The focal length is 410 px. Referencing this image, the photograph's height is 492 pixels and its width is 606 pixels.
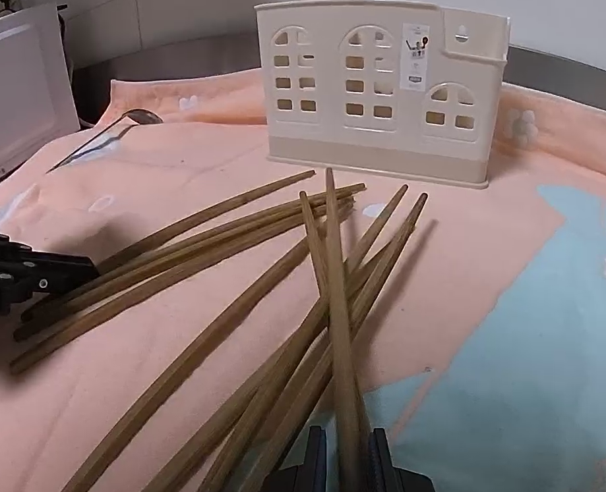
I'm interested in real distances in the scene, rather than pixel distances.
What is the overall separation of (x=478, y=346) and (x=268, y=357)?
0.302 ft

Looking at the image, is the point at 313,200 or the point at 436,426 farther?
the point at 313,200

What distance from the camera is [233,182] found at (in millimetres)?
324

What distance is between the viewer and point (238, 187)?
1.030ft

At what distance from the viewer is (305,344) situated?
0.549 feet

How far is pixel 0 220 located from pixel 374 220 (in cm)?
37.2

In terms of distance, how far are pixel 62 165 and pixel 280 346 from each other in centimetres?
39.8

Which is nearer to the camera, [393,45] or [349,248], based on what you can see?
[349,248]

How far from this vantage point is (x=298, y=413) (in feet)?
0.45

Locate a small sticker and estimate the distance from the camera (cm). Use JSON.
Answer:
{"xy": [414, 55], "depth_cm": 26.2}

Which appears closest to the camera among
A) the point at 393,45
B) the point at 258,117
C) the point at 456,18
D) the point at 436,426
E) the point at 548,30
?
the point at 436,426

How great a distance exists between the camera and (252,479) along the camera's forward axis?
0.12 metres

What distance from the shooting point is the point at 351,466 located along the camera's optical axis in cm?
11.1

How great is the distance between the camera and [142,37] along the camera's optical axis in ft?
1.77

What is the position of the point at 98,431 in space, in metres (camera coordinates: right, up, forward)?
(-0.086, -0.070, 0.139)

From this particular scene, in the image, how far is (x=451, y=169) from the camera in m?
0.30

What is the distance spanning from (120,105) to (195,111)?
0.17 metres

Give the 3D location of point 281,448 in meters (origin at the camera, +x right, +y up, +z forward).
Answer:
(-0.008, -0.069, 0.127)
